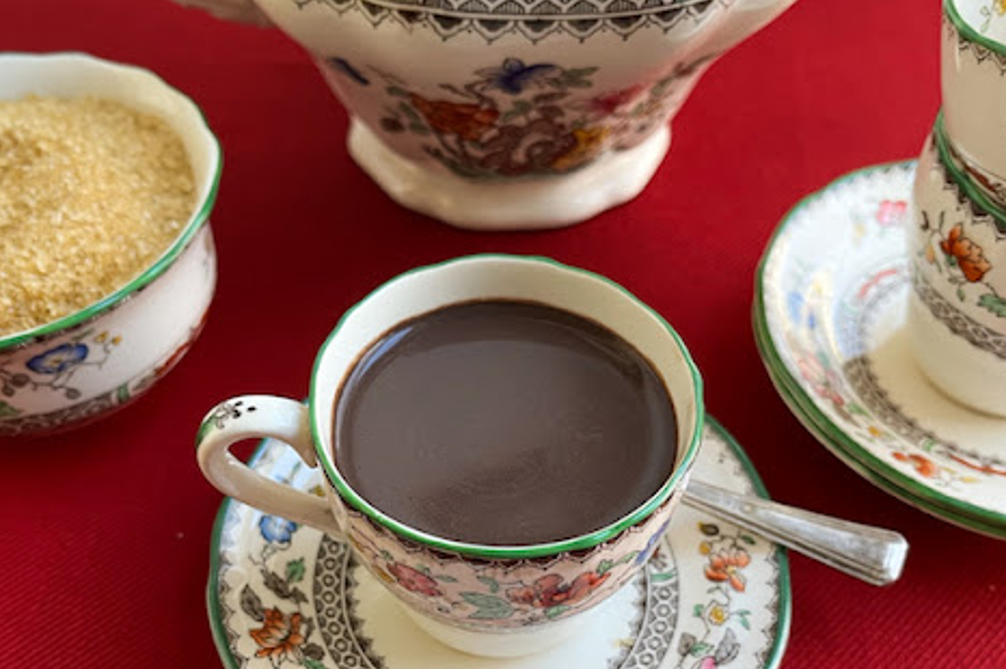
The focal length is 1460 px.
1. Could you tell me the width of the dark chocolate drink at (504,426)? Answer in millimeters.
75mm.
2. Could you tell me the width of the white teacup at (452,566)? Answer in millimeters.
83mm.
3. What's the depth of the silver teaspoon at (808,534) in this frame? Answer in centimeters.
34.5cm.
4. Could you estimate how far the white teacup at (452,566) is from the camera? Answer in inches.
11.5in.
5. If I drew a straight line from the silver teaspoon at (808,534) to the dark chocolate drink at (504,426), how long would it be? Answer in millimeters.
79mm.
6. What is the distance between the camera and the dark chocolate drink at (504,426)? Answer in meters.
0.326m.
